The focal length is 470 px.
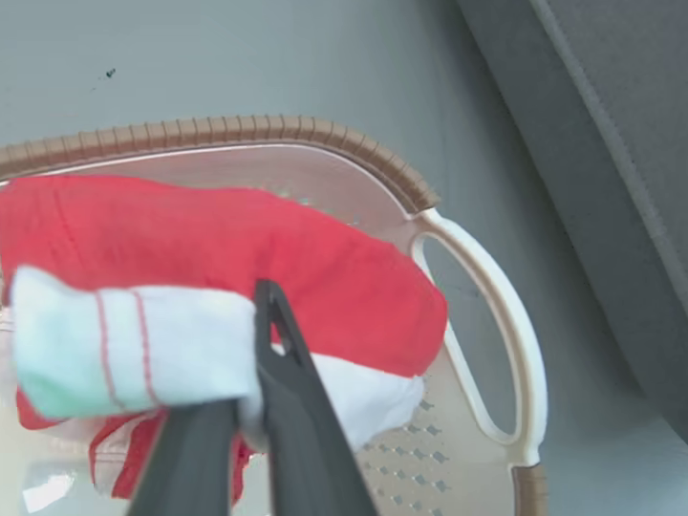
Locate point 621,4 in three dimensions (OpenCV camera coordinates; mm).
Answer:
(167, -154, 309)

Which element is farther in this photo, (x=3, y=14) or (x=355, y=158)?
(x=3, y=14)

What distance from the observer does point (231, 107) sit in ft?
1.215

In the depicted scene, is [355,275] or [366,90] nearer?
[355,275]

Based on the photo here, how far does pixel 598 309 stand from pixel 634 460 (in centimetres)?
12.9

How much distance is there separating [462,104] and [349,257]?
1.302 ft

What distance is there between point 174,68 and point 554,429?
16.67 inches

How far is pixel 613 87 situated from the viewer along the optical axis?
0.325 m

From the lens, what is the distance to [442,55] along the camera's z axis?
47.9 centimetres

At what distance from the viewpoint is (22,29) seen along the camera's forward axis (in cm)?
31.7

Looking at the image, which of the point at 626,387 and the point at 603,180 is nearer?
the point at 603,180

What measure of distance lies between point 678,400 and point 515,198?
199mm

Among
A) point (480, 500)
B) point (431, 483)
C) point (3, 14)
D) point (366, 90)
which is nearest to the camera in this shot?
point (480, 500)

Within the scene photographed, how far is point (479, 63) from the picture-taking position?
49.4cm

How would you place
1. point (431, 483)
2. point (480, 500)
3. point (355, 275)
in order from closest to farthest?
1. point (355, 275)
2. point (480, 500)
3. point (431, 483)

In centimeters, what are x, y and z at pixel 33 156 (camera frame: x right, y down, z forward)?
(-11.4, -3.8, 15.5)

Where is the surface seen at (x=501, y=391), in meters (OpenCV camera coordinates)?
(0.122, 0.106, 0.392)

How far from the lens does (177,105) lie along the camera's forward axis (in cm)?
35.1

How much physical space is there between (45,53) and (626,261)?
1.473 ft

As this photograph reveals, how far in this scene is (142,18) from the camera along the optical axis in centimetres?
36.0

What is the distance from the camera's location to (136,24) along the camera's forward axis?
0.356 meters

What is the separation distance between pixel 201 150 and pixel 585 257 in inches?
12.66

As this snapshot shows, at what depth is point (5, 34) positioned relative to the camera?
310 mm
